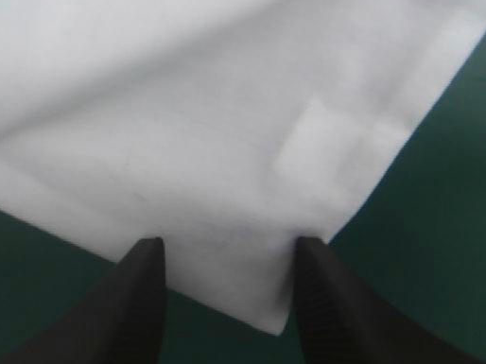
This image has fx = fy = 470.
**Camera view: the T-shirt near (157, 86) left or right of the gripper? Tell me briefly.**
The T-shirt near (157, 86) is positioned to the gripper's left.

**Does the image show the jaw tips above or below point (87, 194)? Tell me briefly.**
The jaw tips appear below point (87, 194) in the image.

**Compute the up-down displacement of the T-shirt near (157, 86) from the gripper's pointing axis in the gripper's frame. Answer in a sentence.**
According to the wrist camera, the T-shirt near (157, 86) sits relative to the claw's center line at 45 mm up.

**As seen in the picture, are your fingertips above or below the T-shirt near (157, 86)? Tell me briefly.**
The fingertips appear below the T-shirt near (157, 86) in the picture.

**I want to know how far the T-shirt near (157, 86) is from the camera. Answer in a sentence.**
The camera is separated from the T-shirt near (157, 86) by 125 mm.

